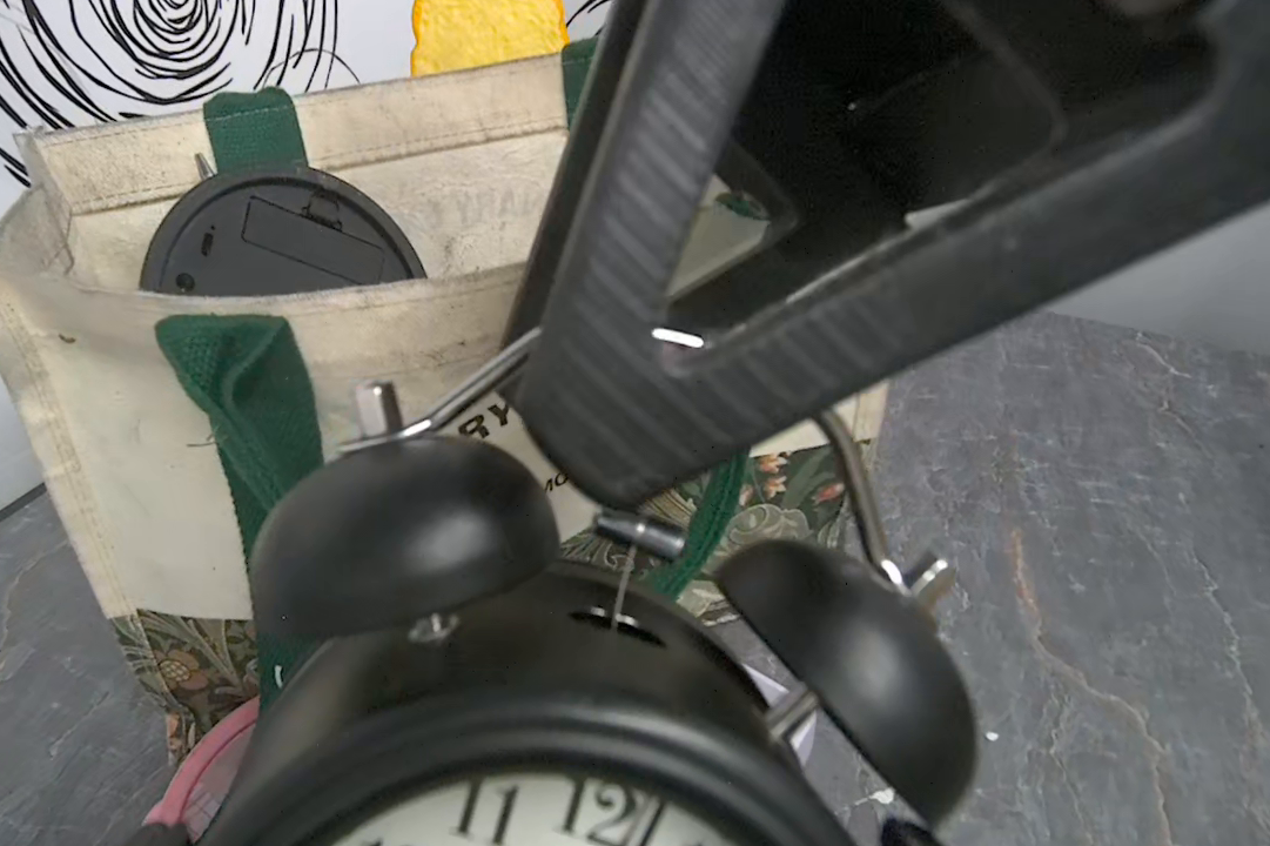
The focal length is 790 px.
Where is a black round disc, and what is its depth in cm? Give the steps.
Position in the image: (263, 234)
Endpoints: (152, 241), (396, 224)
Span in the image = sqrt((396 - 152)^2 + (241 - 224)^2) = 245 px
Actual span ≈ 9.5 cm
Depth = focal length * actual span / span in the image = 790 * 9.5 / 245 = 30.6 cm
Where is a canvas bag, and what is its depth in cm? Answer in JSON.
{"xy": [451, 146], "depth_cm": 37.5}
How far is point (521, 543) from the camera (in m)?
0.09
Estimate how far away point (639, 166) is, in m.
0.07
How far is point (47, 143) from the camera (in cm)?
31.4
